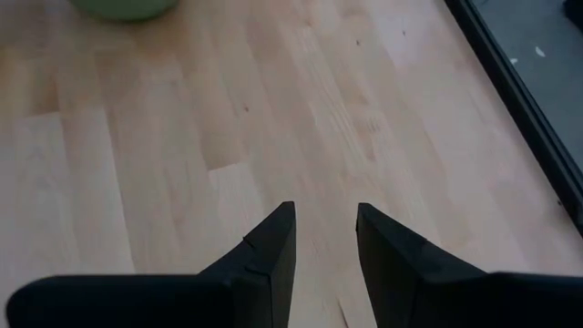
### Q: lateral offset of the green bowl at (124, 14) from the end effector's fingertips. Answer in a sentence.
The lateral offset of the green bowl at (124, 14) from the gripper fingertips is 198 mm to the left.

### How far in front of the tool tip does the green bowl at (124, 14) sit along the gripper's pointing direction, ignoring sideways offset? Answer in a sentence.
Counting only the direction the gripper points, the green bowl at (124, 14) is ahead of the jaw tips by 265 mm.

### Up or down, in the image from the gripper's camera, to point the fingers at the green bowl at (124, 14)? Answer in a sentence.
In the wrist camera frame, the gripper points at the green bowl at (124, 14) by going up.

